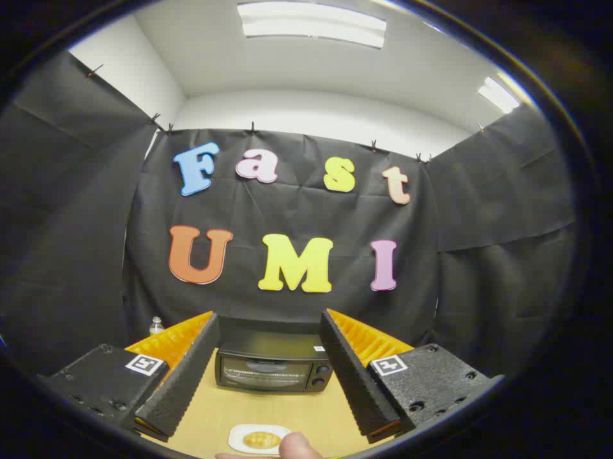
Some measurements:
Of the two, the surface at (x=350, y=259) and the white cap at (x=156, y=326), the one nearest the camera is the white cap at (x=156, y=326).
The range from the camera to the surface at (x=197, y=96) is 5.2 ft.
The surface at (x=314, y=160) lies at roughly 3.7 ft from the camera.
